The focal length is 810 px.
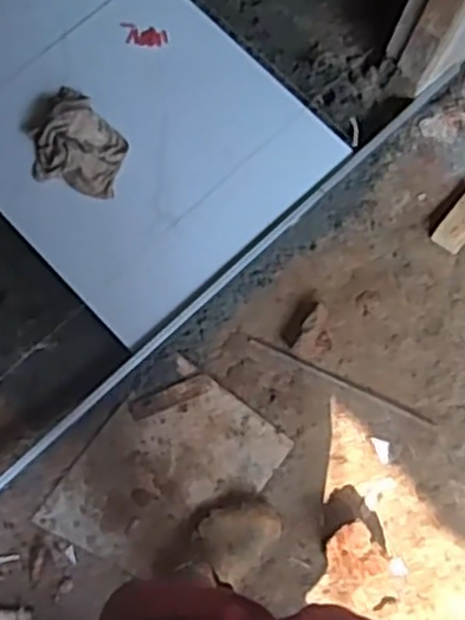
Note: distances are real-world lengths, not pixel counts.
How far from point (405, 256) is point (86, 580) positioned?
84.0 cm

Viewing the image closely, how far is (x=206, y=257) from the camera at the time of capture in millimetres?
1533

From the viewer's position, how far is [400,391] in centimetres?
150.5

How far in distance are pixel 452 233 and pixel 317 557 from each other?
2.164 ft

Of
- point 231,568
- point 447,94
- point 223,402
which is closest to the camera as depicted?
point 231,568

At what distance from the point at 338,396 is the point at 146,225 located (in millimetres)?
481

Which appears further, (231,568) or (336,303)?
(336,303)

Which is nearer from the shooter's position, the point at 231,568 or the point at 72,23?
the point at 231,568

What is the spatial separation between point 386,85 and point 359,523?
85.0 centimetres

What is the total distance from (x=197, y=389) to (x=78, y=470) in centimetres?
25.4

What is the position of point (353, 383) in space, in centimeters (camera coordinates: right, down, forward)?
(22.2, 13.6, 151.1)

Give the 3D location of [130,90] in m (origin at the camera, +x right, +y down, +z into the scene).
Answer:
(-0.199, -0.430, 1.559)

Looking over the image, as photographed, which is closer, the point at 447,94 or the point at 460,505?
the point at 460,505

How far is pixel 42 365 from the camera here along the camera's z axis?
1.456 m

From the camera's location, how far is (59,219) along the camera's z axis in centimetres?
147.9

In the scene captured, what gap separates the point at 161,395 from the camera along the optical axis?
4.797 ft

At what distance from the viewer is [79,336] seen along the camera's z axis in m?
1.458

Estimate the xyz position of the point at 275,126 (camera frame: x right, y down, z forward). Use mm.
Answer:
(83, -360, 1574)

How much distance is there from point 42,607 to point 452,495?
0.731m

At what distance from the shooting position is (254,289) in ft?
5.076

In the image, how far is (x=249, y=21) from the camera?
1660mm

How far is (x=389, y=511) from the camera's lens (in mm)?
1446

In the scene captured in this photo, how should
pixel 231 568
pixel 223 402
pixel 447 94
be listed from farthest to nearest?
pixel 447 94 → pixel 223 402 → pixel 231 568
